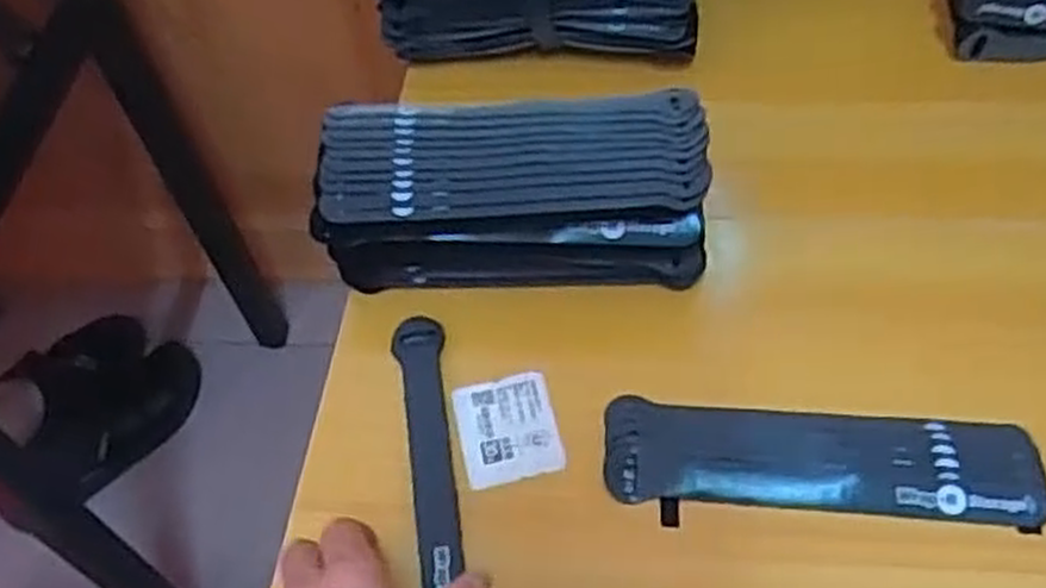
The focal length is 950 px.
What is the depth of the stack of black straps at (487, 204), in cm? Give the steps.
Endpoints: (313, 189), (711, 184)
True size ≈ 21.9 cm
Apparent size = √((711 − 313)² + (189 − 184)²) = 398 px
Distance = focal length × true size / apparent size = 950 × 21.9 / 398 = 52.3 cm
